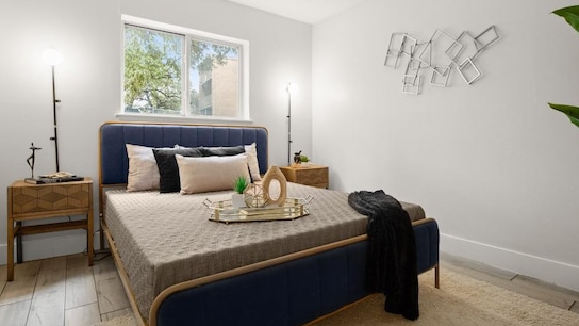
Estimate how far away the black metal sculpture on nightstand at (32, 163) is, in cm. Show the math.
Opposite edges: (37, 145), (29, 178)
Physical size ~ 29.2 cm
Size in pixels = sqrt((37 - 29)**2 + (178 - 145)**2) = 34 px
Focal length ~ 330 px
Distance from the camera = focal length * physical size / size in pixels = 330 * 29.2 / 34 = 283.4 cm
